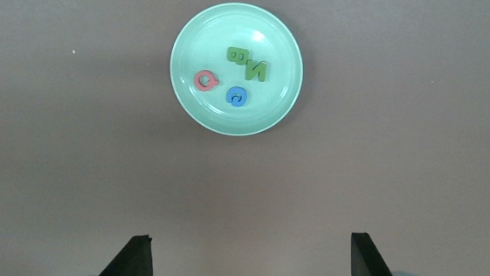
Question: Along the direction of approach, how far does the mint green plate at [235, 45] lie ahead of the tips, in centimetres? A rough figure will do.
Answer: 37

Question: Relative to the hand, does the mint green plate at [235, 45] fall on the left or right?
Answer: left

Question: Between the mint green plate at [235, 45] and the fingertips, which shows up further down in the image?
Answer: the fingertips

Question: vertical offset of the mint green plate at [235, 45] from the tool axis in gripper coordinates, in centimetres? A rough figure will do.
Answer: 13 up

